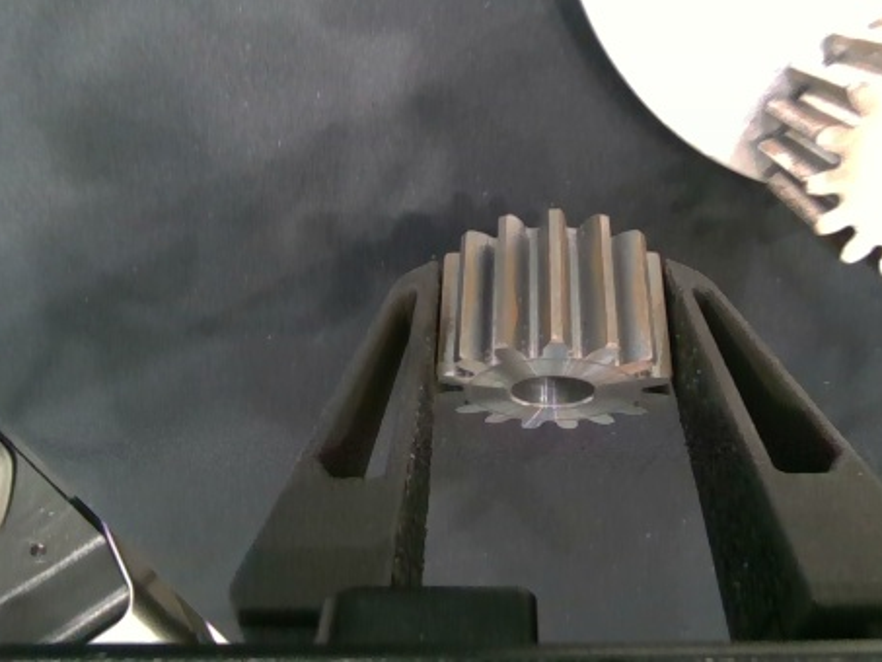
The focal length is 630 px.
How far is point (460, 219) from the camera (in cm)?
14.9
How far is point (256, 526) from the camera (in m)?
0.202
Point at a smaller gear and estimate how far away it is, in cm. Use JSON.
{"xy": [551, 324], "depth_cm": 9.9}
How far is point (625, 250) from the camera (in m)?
0.110
